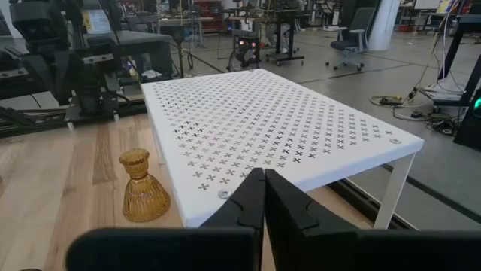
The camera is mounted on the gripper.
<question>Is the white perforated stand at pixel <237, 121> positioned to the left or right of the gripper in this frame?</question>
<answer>left</answer>
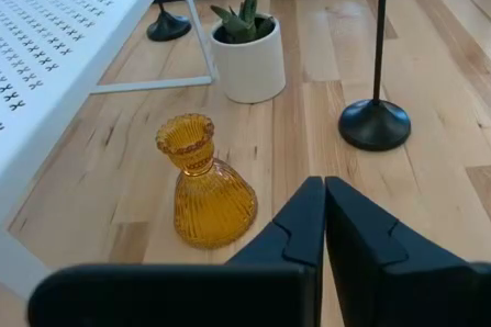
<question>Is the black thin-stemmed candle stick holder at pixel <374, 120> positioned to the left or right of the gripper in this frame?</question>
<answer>right</answer>
